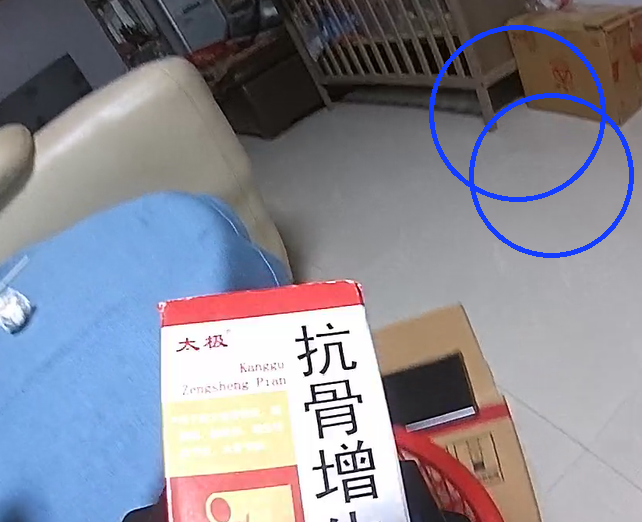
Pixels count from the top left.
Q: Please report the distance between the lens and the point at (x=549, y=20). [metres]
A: approximately 1.501 m
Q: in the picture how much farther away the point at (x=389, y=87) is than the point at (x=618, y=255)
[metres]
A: approximately 1.450 m
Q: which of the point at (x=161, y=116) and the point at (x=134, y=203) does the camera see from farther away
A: the point at (x=161, y=116)
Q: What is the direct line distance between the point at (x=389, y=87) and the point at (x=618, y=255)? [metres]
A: approximately 1.754 m
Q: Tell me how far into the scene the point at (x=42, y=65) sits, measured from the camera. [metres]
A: approximately 3.911 m
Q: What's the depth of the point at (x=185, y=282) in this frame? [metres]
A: approximately 0.417 m
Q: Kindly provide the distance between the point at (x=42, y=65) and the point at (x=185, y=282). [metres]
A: approximately 4.813 m
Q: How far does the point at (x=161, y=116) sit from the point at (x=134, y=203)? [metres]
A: approximately 0.280 m
